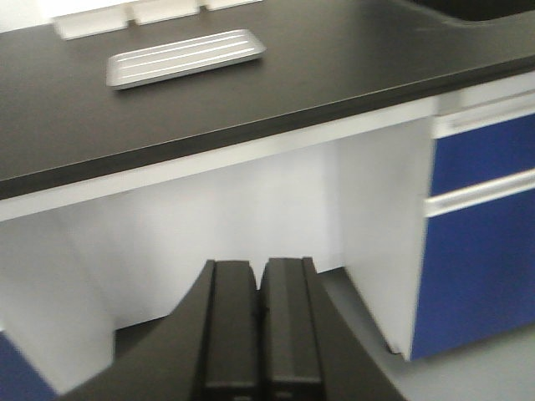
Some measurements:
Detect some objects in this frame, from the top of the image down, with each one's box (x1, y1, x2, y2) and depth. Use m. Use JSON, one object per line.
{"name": "silver metal tray", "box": [106, 29, 266, 89], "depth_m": 0.645}
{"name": "blue cabinet", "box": [411, 190, 535, 359], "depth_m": 0.831}

